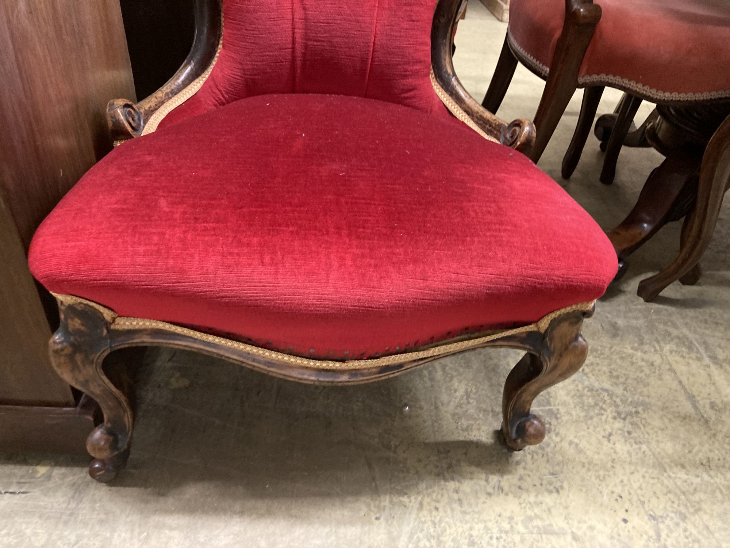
**Question:** How long is it, the scroll carved leg foot located at (91,379) (centimeters)? No need to be exact. Return JSON.
**Answer:** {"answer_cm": 21}

**Question:** Edge to edge, how wide is the chair's back leg located at (581,129) (centimeters)? No need to be exact. Return JSON.
**Answer:** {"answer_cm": 4}

**Question:** In the actual world, the scroll carved leg foot located at (91,379) is how far from the chair seat cushion located at (322,231) (centimeters)? No need to be exact. Return JSON.
**Answer:** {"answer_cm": 34}

